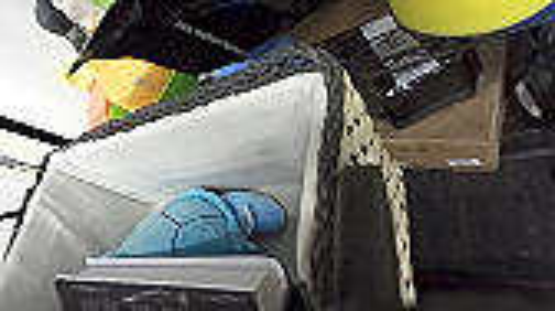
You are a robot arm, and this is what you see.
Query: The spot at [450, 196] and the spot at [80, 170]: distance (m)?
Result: 0.823 m
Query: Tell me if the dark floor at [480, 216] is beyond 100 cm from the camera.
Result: no
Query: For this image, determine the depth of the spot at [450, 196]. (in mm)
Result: 757 mm
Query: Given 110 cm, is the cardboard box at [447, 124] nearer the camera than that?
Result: yes
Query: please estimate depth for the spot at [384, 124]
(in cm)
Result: 55.7 cm
